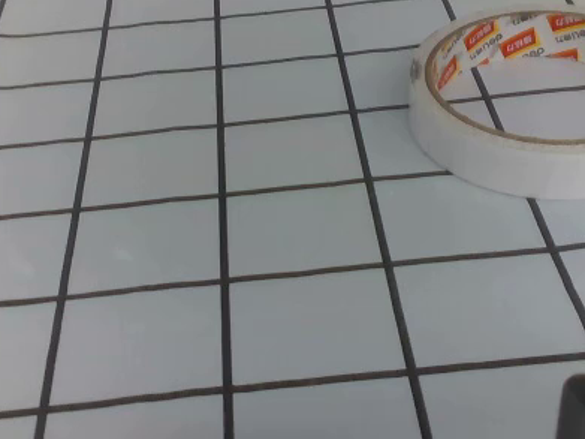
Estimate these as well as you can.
The camera is separated from the grid table located at 174,288 by 11.5 in.
The distance between the lens and the spot at pixel 421,307 is 11.0 in.
As the crow flies, the spot at pixel 162,188 to the grid table located at 174,288 is 2.1 in.
In camera coordinates, the spot at pixel 421,168 has a depth of 13.1 in.
The real-world distance between the spot at pixel 421,307 and the spot at pixel 386,96 is approximately 4.7 in.
The camera is separated from the spot at pixel 57,249 by 12.2 in.
